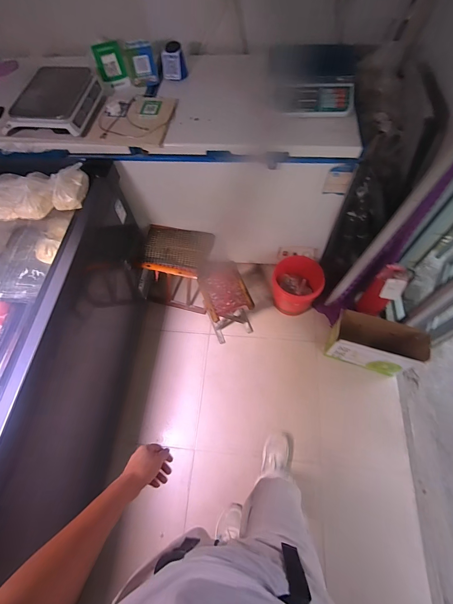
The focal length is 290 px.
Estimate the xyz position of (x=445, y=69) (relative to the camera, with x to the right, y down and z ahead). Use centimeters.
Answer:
(82.8, -87.9, 110.9)

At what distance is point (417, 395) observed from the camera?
1.708m

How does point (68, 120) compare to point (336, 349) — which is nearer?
point (68, 120)

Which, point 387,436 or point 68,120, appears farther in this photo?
point 387,436

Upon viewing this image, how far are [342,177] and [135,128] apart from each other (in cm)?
91.2

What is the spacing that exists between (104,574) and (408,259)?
7.319 ft

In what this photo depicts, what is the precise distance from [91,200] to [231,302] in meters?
0.783

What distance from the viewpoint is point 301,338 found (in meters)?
1.758

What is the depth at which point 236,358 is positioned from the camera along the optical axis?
67.56 inches

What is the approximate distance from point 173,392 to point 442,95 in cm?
180.7

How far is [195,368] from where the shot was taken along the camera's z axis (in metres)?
1.679

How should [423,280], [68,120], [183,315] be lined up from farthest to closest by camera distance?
[423,280]
[183,315]
[68,120]

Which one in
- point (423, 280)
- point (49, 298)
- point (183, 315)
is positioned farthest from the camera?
point (423, 280)

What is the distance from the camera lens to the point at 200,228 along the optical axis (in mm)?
1686

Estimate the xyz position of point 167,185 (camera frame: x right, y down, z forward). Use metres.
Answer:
(-0.303, -0.592, 1.492)

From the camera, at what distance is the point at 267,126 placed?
119.9 centimetres

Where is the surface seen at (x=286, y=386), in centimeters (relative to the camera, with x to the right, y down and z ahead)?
(34.1, 47.6, 165.4)

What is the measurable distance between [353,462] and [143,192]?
1.716 metres

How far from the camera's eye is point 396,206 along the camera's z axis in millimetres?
1336

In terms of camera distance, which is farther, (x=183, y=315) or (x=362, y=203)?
(x=183, y=315)

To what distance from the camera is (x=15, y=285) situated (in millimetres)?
1228

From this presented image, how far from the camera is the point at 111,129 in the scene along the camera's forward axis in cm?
122.9

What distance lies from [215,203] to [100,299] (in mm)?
935
